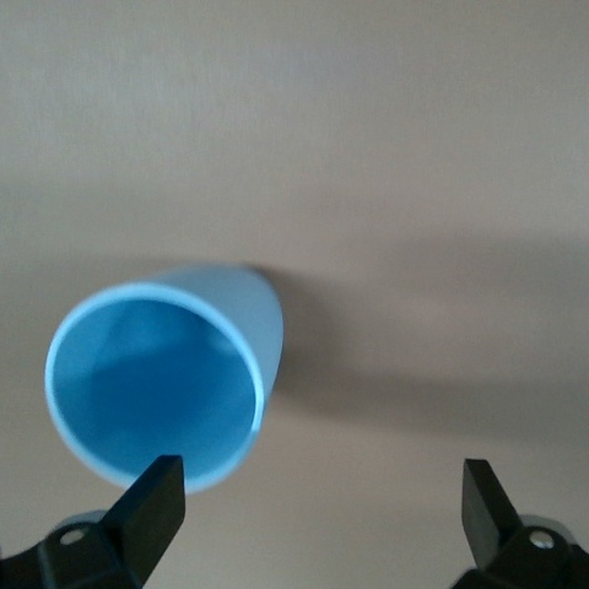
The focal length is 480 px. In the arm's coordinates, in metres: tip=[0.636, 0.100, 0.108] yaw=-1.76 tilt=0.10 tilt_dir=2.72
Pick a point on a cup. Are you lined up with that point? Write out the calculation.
Cup: at (160, 374)
Where the gripper would land: (342, 359)
Offset right in the picture ~ -0.088 m
Offset up in the picture ~ 0.007 m (as if seen from straight overhead; perspective puts the point's pixel below the landing spot)
Picture right, in the arm's axes = (cos(yaw), sin(yaw)) = (cos(-1.76), sin(-1.76)) = (-0.188, -0.982)
Picture up, in the arm's axes = (-sin(yaw), cos(yaw)) = (0.982, -0.188)
Move = offset right * picture right + offset up * picture up = -0.088 * (-0.188, -0.982) + 0.007 * (0.982, -0.188) = (0.023, 0.085) m
New position = tip + move = (0.636, 0.100) + (0.023, 0.085) = (0.659, 0.185) m
Distance to move = sqrt(0.023**2 + 0.085**2) = 0.088 m
Lined up (within 0.02 m)? 0.088 >= 0.02, so no
